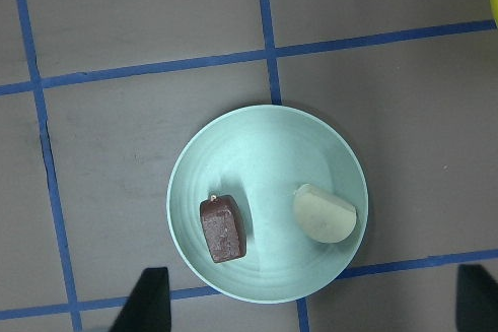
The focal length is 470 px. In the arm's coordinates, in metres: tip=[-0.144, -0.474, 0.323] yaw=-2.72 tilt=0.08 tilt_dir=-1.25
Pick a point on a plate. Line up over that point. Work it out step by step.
Plate: at (260, 147)
Going straight down, the gripper lands at: (286, 156)
Gap right in the image ≈ -0.026 m
Gap up in the image ≈ 0.010 m
Image right, in the arm's axes = (cos(yaw), sin(yaw)) = (cos(-2.72), sin(-2.72)) = (-0.912, -0.409)
Image up, in the arm's axes = (-sin(yaw), cos(yaw)) = (0.409, -0.912)
Move = gap right × image right + gap up × image up = -0.026 × (-0.912, -0.409) + 0.010 × (0.409, -0.912) = (0.028, 0.002) m
Target = tip + move = (-0.144, -0.474) + (0.028, 0.002) = (-0.116, -0.472) m
Distance to move = √(0.028² + 0.002²) = 0.028 m
Lined up already (within 0.02 m)? 0.028 ≥ 0.02, so no
